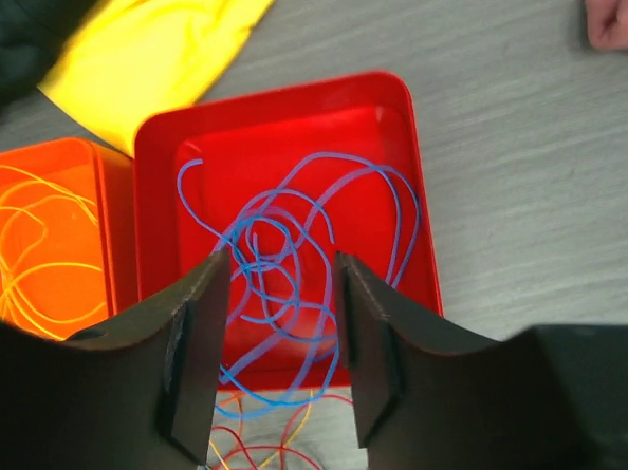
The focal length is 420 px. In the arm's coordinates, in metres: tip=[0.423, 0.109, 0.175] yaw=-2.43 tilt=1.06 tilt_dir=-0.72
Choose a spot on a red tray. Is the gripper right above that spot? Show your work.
Red tray: at (396, 89)
Going straight down, the gripper lands at: (339, 277)
Gap right in the image ≈ 0.044 m
Gap up in the image ≈ 0.114 m
Image right, in the arm's axes = (cos(yaw), sin(yaw)) = (cos(-2.43), sin(-2.43)) = (-0.757, -0.653)
Image up, in the arm's axes = (-sin(yaw), cos(yaw)) = (0.653, -0.757)
Move = gap right × image right + gap up × image up = 0.044 × (-0.757, -0.653) + 0.114 × (0.653, -0.757) = (0.041, -0.115) m
New position = tip + move = (0.423, 0.109) + (0.041, -0.115) = (0.464, -0.006) m
Length of the move = √(0.041² + (-0.115)²) = 0.122 m
Lined up (within 0.02 m)? 0.122 ≥ 0.02, so no
